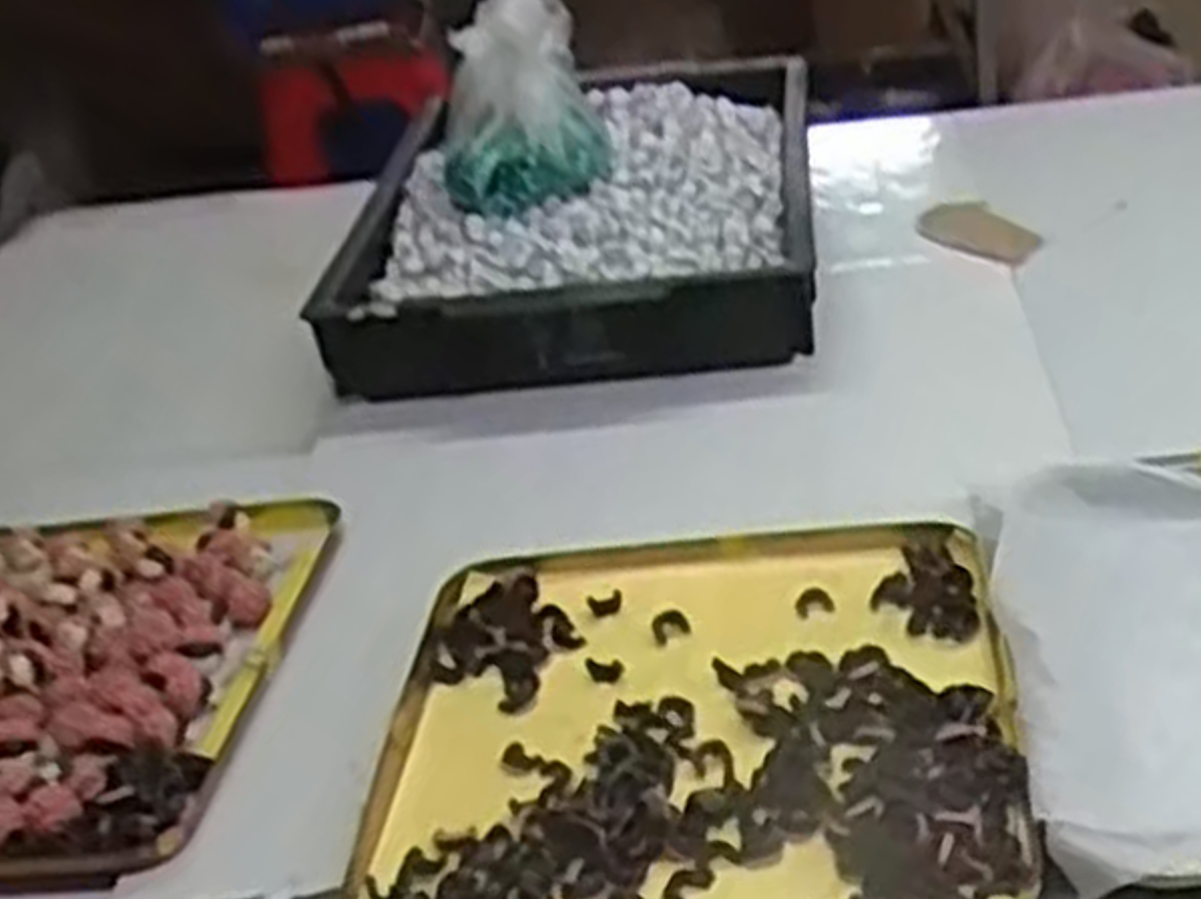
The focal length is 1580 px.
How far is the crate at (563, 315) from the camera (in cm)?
96.7
